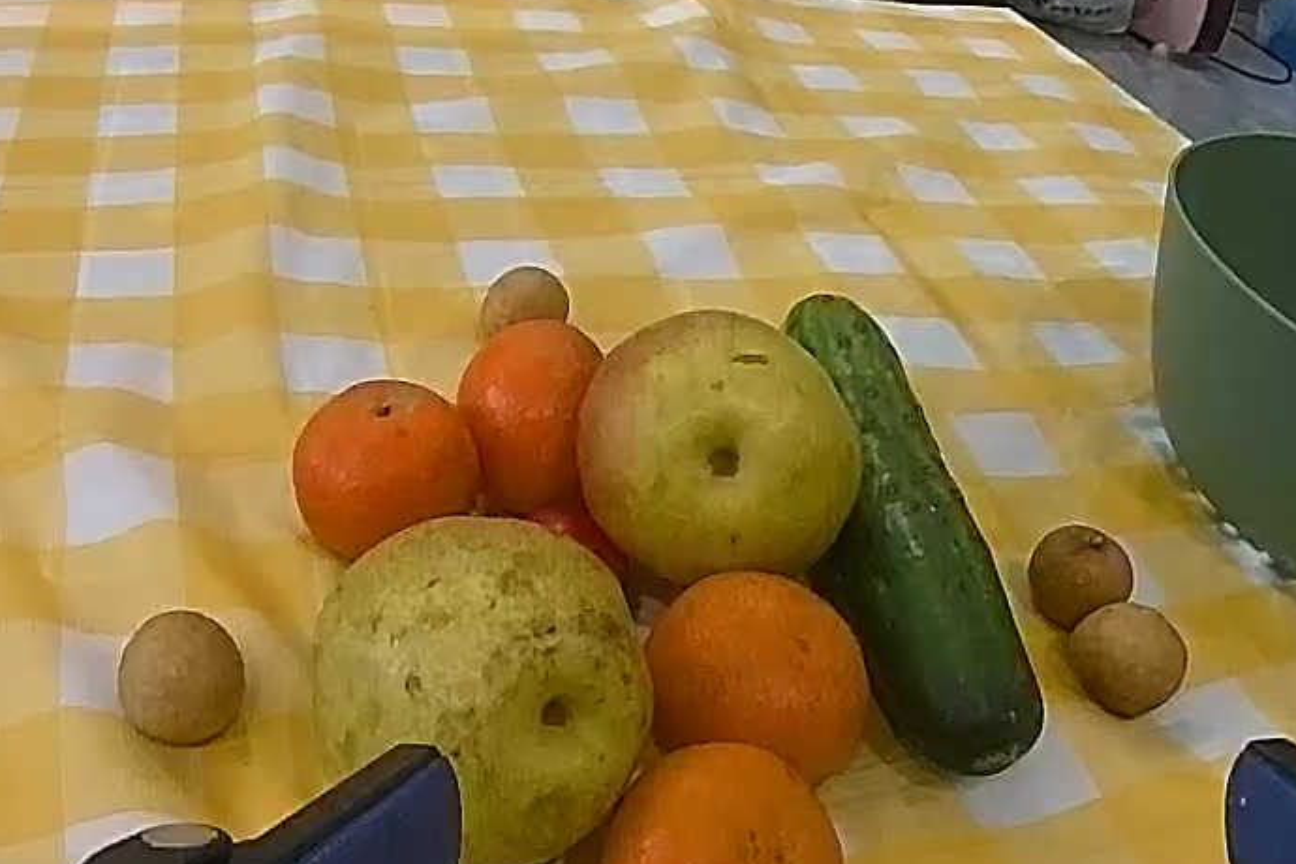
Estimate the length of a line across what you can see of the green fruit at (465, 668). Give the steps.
Actual span ≈ 6.0 cm
Endpoints: (339, 579), (626, 782)
Apparent span = √((626 − 339)² + (782 − 579)²) = 352 px
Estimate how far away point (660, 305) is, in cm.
43.4
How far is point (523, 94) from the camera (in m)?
0.541
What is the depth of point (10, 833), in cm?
22.3
